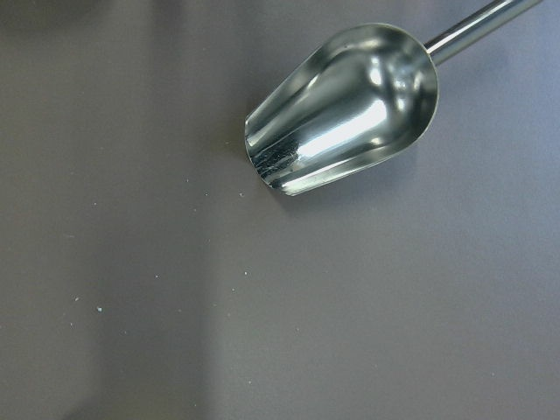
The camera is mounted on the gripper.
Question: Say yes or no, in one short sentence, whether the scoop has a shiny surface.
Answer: Yes, the scoop has a shiny surface.

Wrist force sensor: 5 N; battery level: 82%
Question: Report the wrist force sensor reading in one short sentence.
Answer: The wrist force sensor reads 5 N.

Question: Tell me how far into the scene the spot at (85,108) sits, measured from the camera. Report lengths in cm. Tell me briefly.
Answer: From the lens, the spot at (85,108) is about 32.1 centimetres away.

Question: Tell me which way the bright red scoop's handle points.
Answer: The scoop is silver, not red; its handle points to the upper right.

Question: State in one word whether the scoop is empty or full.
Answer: Empty

